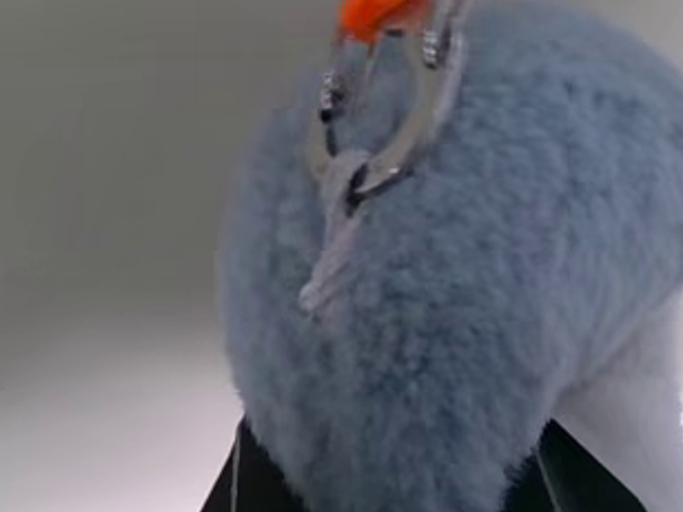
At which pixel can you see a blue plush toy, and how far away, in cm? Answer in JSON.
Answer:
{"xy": [484, 293], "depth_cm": 6.7}

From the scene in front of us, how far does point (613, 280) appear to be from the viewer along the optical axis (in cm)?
7.4

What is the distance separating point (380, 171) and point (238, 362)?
0.019m

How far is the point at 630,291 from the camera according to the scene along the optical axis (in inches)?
2.96

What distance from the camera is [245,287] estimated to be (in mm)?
72

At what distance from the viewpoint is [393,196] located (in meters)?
0.068

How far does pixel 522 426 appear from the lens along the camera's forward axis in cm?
6.6

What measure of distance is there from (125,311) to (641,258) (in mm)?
56

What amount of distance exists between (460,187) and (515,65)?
0.041ft

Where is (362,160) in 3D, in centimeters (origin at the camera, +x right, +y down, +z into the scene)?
(0.2, -0.7, 7.0)

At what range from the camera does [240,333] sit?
0.072 m

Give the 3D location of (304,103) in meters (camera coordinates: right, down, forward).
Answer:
(-0.003, -0.013, 0.076)

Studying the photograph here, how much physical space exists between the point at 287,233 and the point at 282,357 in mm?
10

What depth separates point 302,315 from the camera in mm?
68

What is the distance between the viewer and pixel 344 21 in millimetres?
76
